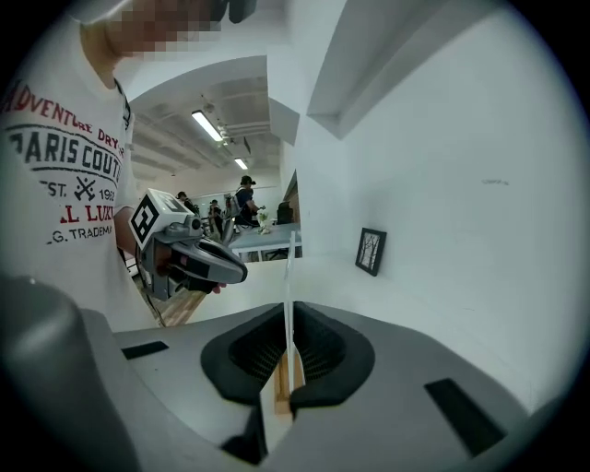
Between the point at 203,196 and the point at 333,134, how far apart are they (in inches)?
191.10

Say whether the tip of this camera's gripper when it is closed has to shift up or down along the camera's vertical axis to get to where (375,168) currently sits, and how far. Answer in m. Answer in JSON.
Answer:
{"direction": "up", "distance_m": 0.274}

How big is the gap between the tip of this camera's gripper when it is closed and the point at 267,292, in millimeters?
337

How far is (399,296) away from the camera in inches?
12.17

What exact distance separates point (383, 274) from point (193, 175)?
18.549ft

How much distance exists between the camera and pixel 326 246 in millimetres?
690

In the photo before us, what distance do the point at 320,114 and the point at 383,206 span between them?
55.4cm

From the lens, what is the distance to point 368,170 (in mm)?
446

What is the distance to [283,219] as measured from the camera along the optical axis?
8.870ft

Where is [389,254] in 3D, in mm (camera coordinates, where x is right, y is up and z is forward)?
(296, -65, 389)

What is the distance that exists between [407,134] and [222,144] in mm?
3746

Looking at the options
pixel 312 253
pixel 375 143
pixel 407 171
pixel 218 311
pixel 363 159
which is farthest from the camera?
pixel 312 253

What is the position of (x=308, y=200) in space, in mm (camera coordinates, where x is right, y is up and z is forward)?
(62, 160, 649)

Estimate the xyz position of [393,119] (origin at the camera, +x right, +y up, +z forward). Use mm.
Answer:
(268, 315, 270)

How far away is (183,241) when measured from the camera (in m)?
0.169

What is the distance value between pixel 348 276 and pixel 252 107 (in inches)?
126.63

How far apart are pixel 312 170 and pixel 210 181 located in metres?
4.750

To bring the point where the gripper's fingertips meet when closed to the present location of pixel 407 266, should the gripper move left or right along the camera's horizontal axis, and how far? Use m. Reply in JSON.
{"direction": "right", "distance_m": 0.311}

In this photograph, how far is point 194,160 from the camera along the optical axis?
3.617 metres

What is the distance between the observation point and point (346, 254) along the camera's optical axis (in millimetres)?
639

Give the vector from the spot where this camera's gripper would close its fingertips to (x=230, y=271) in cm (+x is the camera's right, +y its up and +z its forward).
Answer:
(-7.8, 0.4, 6.3)

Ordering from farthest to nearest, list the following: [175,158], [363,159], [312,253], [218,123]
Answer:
[175,158] → [218,123] → [312,253] → [363,159]

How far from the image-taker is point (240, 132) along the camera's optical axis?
2.483m

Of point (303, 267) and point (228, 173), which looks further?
point (228, 173)

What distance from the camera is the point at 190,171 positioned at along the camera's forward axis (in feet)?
12.959

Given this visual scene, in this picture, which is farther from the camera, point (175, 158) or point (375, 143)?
point (175, 158)
